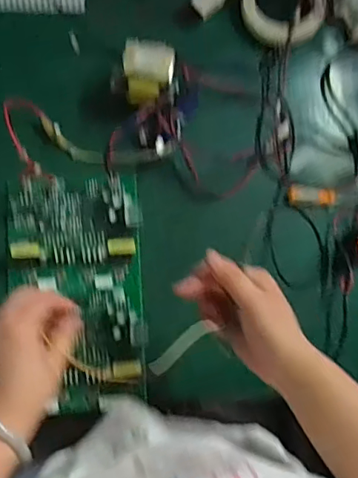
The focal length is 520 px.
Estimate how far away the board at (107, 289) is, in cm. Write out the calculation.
Edges: (60, 178), (72, 413)
Real size ≈ 26.5 cm
Size in pixels = √((72 - 60)² + (413 - 178)²) = 235 px
Depth = focal length · real size / size in pixels = 520 · 26.5 / 235 = 58.6 cm
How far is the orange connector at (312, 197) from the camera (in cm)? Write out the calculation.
Edges: (286, 194), (337, 200)
Real size ≈ 6.0 cm
Size in pixels = √((337 - 286)² + (200 - 194)²) = 51 px
Depth = focal length · real size / size in pixels = 520 · 6.0 / 51 = 61.2 cm
